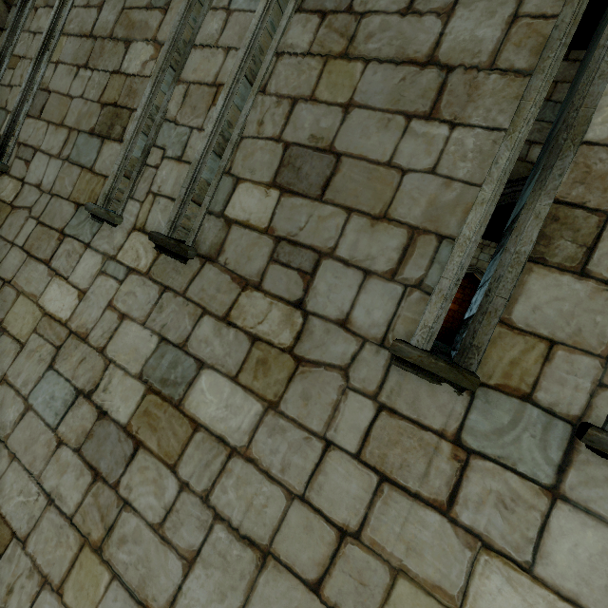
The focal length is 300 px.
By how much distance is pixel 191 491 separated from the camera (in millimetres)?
1964

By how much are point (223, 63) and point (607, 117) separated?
9.26 ft

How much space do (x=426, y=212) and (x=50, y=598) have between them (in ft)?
11.6

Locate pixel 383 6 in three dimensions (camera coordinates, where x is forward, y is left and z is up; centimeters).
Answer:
(221, -58, 216)

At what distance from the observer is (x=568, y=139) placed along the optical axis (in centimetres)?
168

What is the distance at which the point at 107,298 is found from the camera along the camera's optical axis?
267cm

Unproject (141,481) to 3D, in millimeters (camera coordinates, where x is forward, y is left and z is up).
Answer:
(2088, 1119, -1217)

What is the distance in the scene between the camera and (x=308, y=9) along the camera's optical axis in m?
2.45

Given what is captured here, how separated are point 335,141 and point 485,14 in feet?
3.86

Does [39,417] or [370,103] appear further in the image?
[39,417]

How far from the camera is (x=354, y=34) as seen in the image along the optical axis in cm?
227

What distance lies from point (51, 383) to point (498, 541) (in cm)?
330

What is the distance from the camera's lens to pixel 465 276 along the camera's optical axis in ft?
54.2

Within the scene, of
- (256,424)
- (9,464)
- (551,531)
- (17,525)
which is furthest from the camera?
(9,464)

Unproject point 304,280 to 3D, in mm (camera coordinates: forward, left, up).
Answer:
(2150, -3, 165)

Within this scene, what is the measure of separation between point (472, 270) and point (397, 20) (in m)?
13.2

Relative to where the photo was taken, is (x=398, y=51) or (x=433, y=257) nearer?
(x=433, y=257)

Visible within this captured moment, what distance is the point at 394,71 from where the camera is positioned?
2.12 m

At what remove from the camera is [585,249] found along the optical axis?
5.26ft

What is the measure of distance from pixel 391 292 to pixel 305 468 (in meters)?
1.20

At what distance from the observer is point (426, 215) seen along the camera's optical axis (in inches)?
75.4

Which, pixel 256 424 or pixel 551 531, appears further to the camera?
pixel 256 424

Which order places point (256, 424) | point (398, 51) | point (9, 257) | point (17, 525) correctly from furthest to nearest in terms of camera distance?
point (9, 257), point (17, 525), point (398, 51), point (256, 424)
